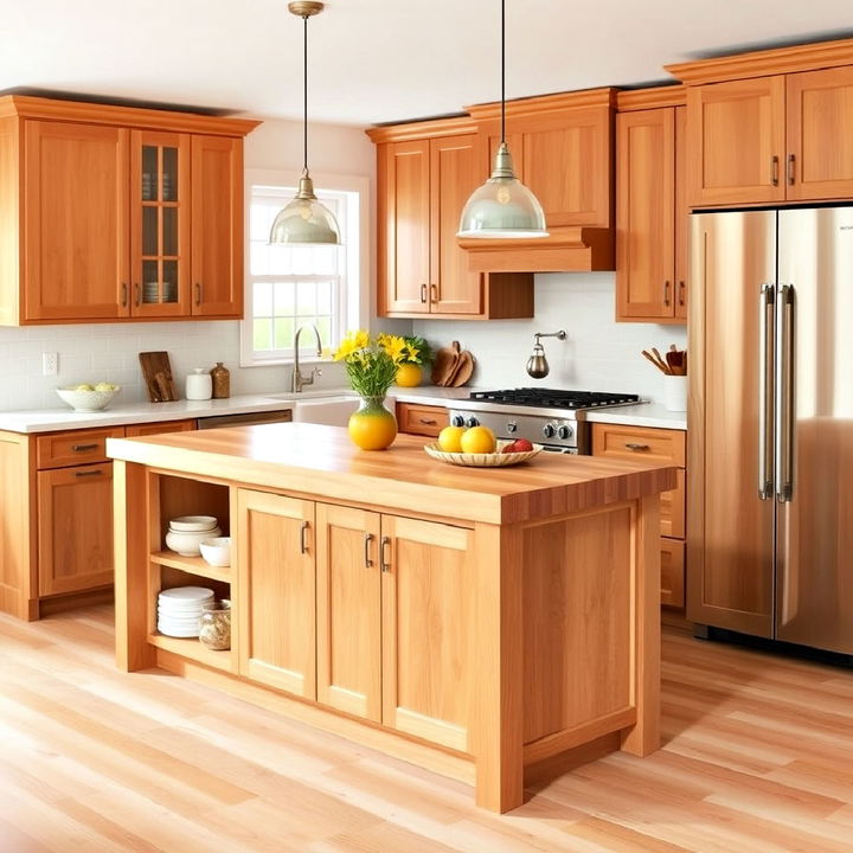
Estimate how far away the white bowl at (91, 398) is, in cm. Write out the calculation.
Endpoints: (56, 392), (118, 392)
Actual span ≈ 31.6 cm
Apparent span = 118 - 56 = 62 px
Focal length ≈ 1250 px
Distance = focal length × actual span / apparent span = 1250 × 31.6 / 62 = 637.1 cm
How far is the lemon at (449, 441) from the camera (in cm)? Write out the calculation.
Endpoints: (437, 439), (461, 439)
Actual span ≈ 8.1 cm
Apparent span = 461 - 437 = 24 px
Distance = focal length × actual span / apparent span = 1250 × 8.1 / 24 = 421.9 cm
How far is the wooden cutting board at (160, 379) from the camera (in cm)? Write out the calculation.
Endpoints: (152, 351), (164, 402)
Actual span ≈ 28.8 cm
Apparent span = √((164 - 152)² + (402 - 351)²) = 52 px
Distance = focal length × actual span / apparent span = 1250 × 28.8 / 52 = 692.3 cm
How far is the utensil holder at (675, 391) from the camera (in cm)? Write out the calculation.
Endpoints: (675, 375), (675, 412)
Actual span ≈ 17.9 cm
Apparent span = 412 - 375 = 37 px
Distance = focal length × actual span / apparent span = 1250 × 17.9 / 37 = 604.7 cm
